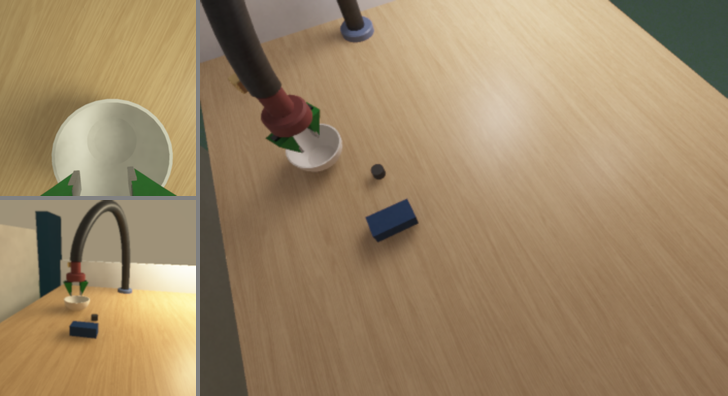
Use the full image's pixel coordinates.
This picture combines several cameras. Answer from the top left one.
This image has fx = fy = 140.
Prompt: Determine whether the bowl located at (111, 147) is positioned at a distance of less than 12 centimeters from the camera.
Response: no

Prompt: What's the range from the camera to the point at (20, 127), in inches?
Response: about 7.4 inches

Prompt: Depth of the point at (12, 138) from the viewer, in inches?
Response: about 7.4 inches

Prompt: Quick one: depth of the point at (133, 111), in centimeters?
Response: about 14.7 centimeters

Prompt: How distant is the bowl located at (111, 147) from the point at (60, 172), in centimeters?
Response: about 6.4 centimeters

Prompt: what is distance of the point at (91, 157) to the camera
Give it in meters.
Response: about 0.175 meters

